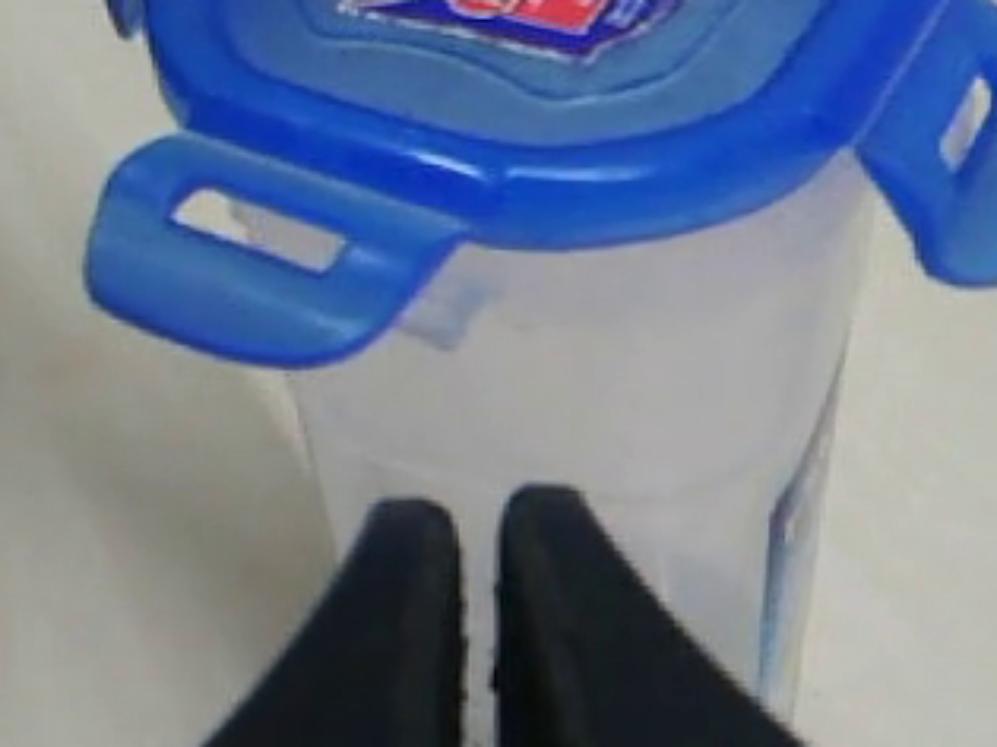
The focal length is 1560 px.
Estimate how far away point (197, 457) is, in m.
0.375
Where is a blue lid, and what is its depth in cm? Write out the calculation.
Pixel: (526, 14)
Opposite edges: (168, 101), (992, 4)
Span in pixels = sqrt((992 - 168)**2 + (101 - 4)**2) = 830 px
Physical span ~ 9.5 cm
Distance = focal length * physical span / span in pixels = 1560 * 9.5 / 830 = 17.9 cm
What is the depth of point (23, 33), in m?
0.527
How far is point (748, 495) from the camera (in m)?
0.193
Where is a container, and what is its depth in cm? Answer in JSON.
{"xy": [555, 71], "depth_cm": 15.8}
